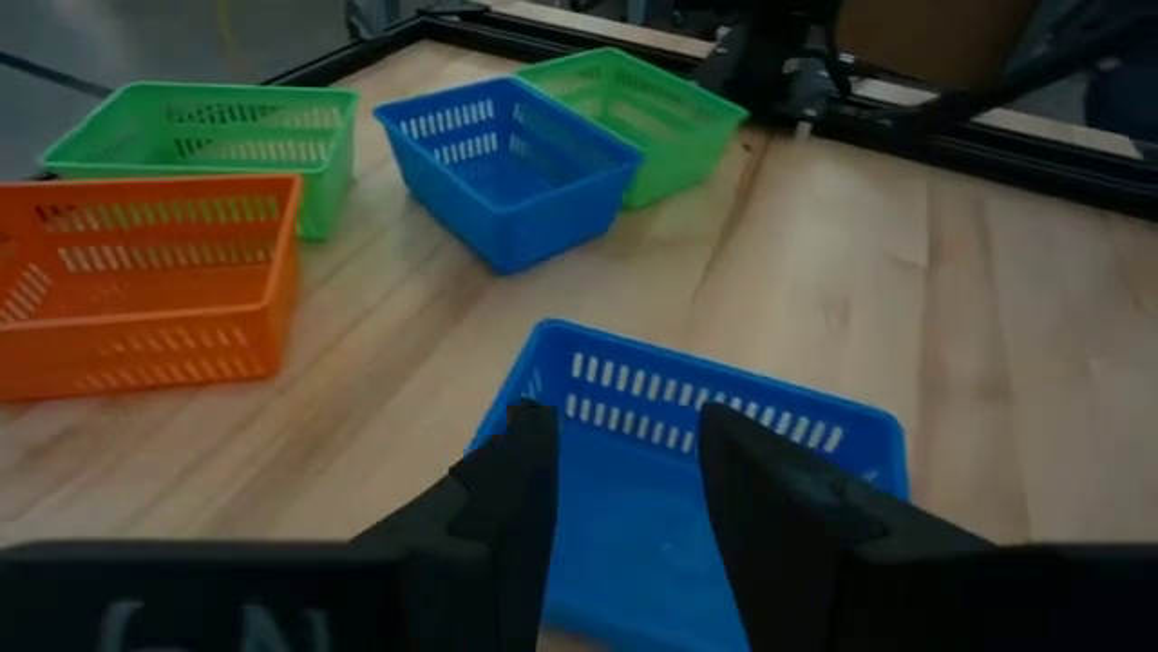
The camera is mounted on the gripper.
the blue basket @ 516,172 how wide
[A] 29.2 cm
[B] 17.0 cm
[B]
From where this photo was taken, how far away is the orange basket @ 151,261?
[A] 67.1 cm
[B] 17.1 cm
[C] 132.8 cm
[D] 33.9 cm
[D]
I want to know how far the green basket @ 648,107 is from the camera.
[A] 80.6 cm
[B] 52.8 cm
[B]
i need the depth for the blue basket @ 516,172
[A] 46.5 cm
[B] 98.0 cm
[A]
